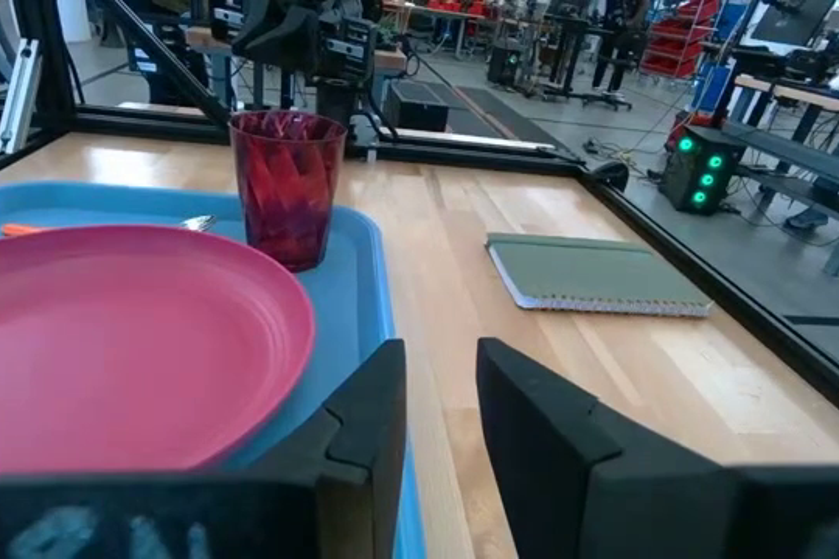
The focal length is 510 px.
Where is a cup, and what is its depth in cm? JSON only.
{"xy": [289, 199], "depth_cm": 37.9}
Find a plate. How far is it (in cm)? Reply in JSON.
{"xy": [111, 340], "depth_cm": 30.8}
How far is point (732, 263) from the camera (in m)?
2.697
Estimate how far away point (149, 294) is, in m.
0.353
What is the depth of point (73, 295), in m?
0.337
